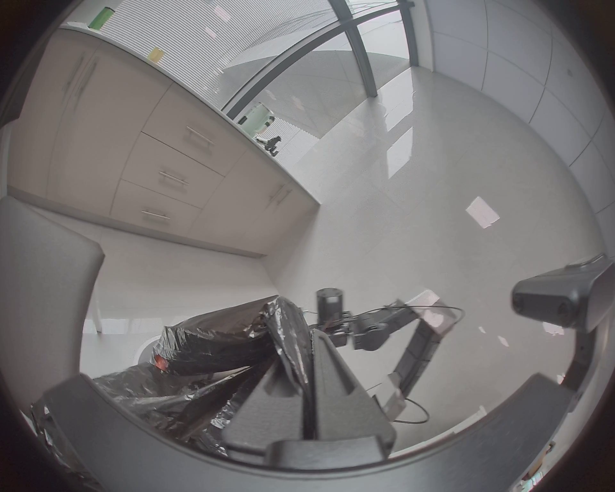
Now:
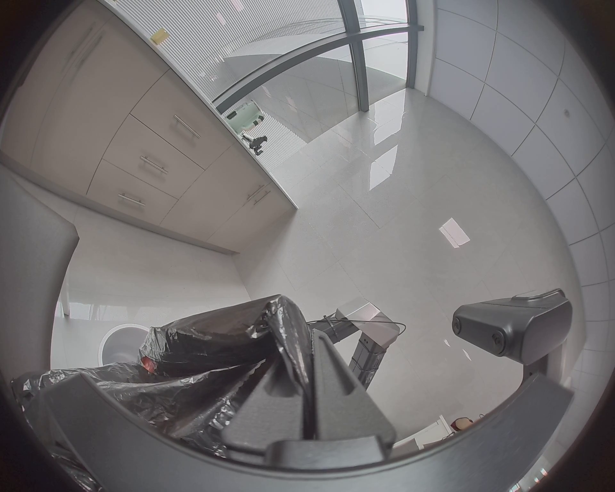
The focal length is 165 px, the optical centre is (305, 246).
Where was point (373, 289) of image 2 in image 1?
[406, 279]
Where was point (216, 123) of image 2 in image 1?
[229, 129]
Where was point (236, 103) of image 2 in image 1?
[245, 108]
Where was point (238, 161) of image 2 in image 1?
[256, 164]
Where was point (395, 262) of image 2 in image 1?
[427, 248]
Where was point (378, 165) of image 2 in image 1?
[395, 150]
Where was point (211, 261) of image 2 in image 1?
[240, 266]
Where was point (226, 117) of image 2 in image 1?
[237, 123]
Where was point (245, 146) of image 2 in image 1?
[261, 148]
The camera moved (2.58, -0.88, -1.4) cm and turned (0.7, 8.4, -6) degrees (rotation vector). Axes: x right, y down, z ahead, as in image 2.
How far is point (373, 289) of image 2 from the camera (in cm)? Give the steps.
Same point in image 1: (406, 279)
Lens distortion: too large to triangulate
Depth by eye ≈ 107.1 cm
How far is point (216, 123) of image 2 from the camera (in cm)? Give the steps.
Same point in image 1: (229, 129)
Lens distortion: too large to triangulate
Depth by eye ≈ 55.9 cm
